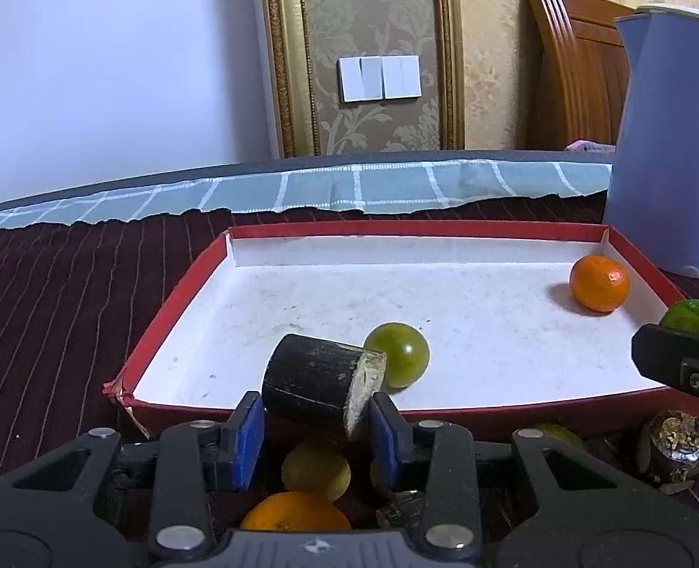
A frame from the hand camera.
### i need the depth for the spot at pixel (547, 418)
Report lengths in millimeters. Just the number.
182

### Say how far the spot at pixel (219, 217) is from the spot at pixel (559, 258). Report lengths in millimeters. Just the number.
325

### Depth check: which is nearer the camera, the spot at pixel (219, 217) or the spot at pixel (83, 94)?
spot at pixel (219, 217)

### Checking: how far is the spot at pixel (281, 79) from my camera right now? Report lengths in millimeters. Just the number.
791

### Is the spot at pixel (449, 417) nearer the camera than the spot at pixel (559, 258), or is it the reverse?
spot at pixel (449, 417)

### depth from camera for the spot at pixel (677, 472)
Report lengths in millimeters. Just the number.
155

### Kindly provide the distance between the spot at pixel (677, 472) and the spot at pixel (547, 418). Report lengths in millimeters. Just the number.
72

